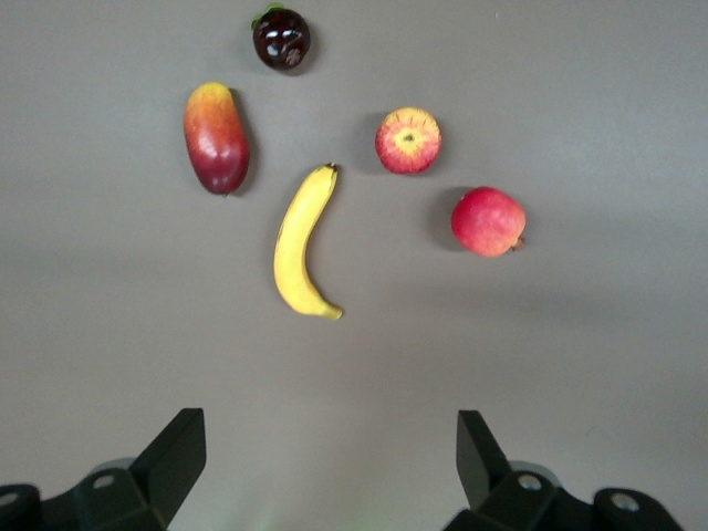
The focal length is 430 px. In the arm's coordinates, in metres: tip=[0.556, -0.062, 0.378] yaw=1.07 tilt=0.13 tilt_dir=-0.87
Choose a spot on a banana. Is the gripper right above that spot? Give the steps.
Banana: at (299, 292)
Spot straight below the gripper: (363, 257)
Error right in the image ≈ -0.077 m
Error up in the image ≈ -0.036 m
Image right, in the arm's axes = (cos(yaw), sin(yaw)) = (cos(1.07), sin(1.07)) = (0.480, 0.877)
Image up, in the arm's axes = (-sin(yaw), cos(yaw)) = (-0.877, 0.480)
Move = error right × image right + error up × image up = -0.077 × (0.480, 0.877) + (-0.036) × (-0.877, 0.480) = (-0.005, -0.085) m
New position = tip + move = (0.556, -0.062) + (-0.005, -0.085) = (0.551, -0.147) m
Length of the move = √((-0.005)² + (-0.085)²) = 0.085 m
Lined up (within 0.02 m)? 0.085 ≥ 0.02, so no
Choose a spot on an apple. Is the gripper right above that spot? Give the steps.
Apple: at (409, 138)
Spot straight below the gripper: (363, 257)
Error right in the image ≈ 0.054 m
Error up in the image ≈ 0.135 m
Image right, in the arm's axes = (cos(yaw), sin(yaw)) = (cos(1.07), sin(1.07)) = (0.480, 0.877)
Image up, in the arm's axes = (-sin(yaw), cos(yaw)) = (-0.877, 0.480)
Move = error right × image right + error up × image up = 0.054 × (0.480, 0.877) + 0.135 × (-0.877, 0.480) = (-0.092, 0.112) m
New position = tip + move = (0.556, -0.062) + (-0.092, 0.112) = (0.464, 0.050) m
Length of the move = √((-0.092)² + 0.112²) = 0.145 m
Lined up (within 0.02 m)? 0.145 ≥ 0.02, so no
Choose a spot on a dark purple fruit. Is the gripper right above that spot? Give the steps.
Dark purple fruit: at (281, 32)
Spot straight below the gripper: (363, 257)
Error right in the image ≈ -0.076 m
Error up in the image ≈ 0.245 m
Image right, in the arm's axes = (cos(yaw), sin(yaw)) = (cos(1.07), sin(1.07)) = (0.480, 0.877)
Image up, in the arm's axes = (-sin(yaw), cos(yaw)) = (-0.877, 0.480)
Move = error right × image right + error up × image up = -0.076 × (0.480, 0.877) + 0.245 × (-0.877, 0.480) = (-0.251, 0.051) m
New position = tip + move = (0.556, -0.062) + (-0.251, 0.051) = (0.305, -0.011) m
Length of the move = √((-0.251)² + 0.051²) = 0.256 m
Lined up (within 0.02 m)? 0.256 ≥ 0.02, so no
